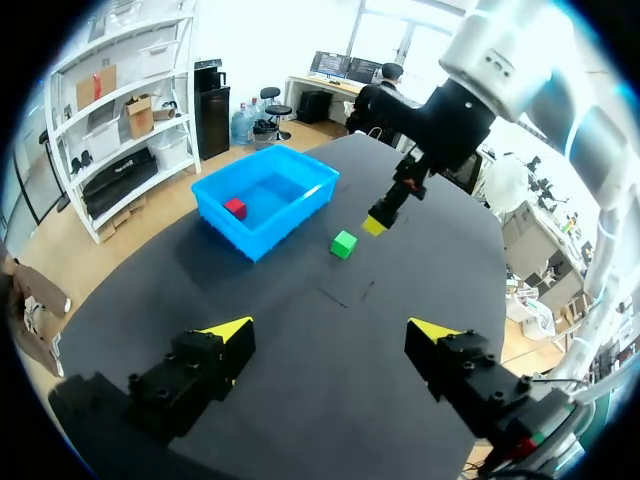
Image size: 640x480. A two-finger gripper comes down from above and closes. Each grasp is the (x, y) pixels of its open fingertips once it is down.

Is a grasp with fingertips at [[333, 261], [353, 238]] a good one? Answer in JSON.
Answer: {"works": true}

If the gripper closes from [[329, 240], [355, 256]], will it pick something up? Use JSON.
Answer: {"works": true}

